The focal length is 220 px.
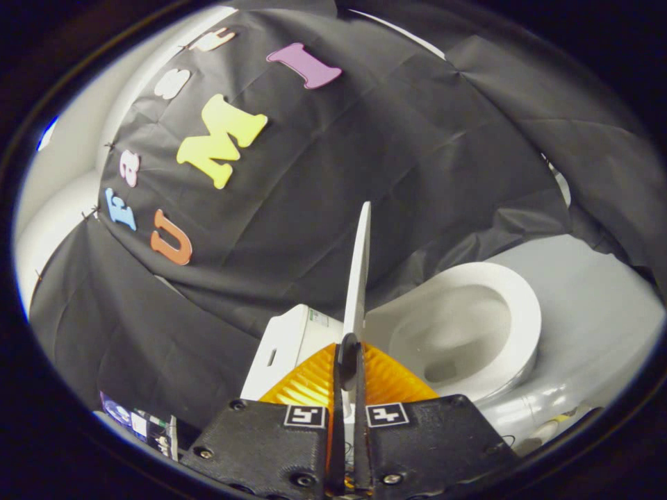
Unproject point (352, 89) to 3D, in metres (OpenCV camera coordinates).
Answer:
(0.056, -0.710, 0.641)

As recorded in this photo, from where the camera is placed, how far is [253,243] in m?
1.075

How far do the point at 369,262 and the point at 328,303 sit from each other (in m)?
0.413

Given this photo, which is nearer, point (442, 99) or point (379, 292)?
point (442, 99)

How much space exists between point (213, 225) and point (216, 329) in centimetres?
77.0

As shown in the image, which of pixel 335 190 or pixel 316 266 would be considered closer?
pixel 335 190

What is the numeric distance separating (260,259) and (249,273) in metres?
0.144

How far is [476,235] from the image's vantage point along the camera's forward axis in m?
0.939

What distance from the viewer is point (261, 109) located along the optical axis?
2.218ft

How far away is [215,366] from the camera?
43.15 inches

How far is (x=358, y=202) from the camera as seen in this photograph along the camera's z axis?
3.065ft

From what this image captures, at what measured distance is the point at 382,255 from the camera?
1.084 meters

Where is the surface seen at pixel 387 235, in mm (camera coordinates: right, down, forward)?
(249, -80, 1019)

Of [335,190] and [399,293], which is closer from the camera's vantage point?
[335,190]

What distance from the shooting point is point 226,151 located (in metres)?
0.786

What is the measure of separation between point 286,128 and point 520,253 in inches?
43.94

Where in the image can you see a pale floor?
[593,306]

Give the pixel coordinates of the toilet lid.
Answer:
[358, 271]

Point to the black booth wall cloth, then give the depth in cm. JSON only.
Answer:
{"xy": [288, 229], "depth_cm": 102.5}

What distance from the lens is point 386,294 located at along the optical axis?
1203mm
